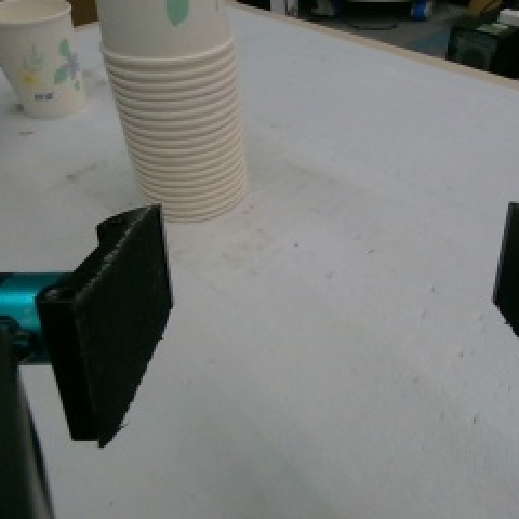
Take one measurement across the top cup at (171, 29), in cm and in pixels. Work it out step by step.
True size ≈ 6.2 cm
Edge pixels: (102, 29), (228, 29)
Size in pixels = 228 - 102 = 126 px
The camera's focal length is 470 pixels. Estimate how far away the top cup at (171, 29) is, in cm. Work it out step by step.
Distance = focal length * true size / size in pixels = 470 * 6.2 / 126 = 23.1 cm
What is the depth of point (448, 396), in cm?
20.5
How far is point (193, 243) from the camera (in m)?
0.281
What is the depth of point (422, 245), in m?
0.278
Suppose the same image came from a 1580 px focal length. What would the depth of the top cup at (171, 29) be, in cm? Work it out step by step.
Distance = focal length * true size / size in pixels = 1580 * 6.2 / 126 = 77.7 cm
